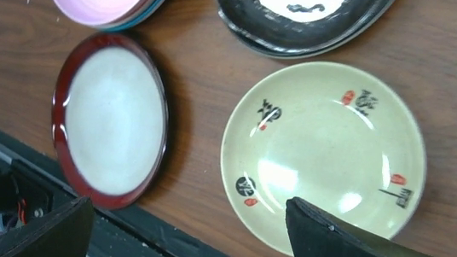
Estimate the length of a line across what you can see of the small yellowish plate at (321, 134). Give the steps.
True size ≈ 14.9 cm
Edge pixels: (222, 172), (421, 137)
Size in the image = √((421 − 222)² + (172 − 137)²) = 202 px
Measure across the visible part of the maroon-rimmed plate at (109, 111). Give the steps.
True size ≈ 19.7 cm
Edge pixels: (109, 33), (109, 208)
Size in the image = 208 − 33 = 175 px
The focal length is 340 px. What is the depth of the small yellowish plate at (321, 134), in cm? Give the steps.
Depth = focal length × true size ÷ size in the image = 340 × 14.9 ÷ 202 = 25.1 cm
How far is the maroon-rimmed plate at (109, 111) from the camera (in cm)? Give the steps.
Depth = focal length × true size ÷ size in the image = 340 × 19.7 ÷ 175 = 38.3 cm
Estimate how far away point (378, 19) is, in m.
0.233
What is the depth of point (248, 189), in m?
0.296
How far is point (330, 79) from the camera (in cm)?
24.6
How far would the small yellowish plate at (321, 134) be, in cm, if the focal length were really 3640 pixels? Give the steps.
Depth = focal length × true size ÷ size in the image = 3640 × 14.9 ÷ 202 = 268.5 cm
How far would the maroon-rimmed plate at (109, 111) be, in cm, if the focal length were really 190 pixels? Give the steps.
Depth = focal length × true size ÷ size in the image = 190 × 19.7 ÷ 175 = 21.4 cm
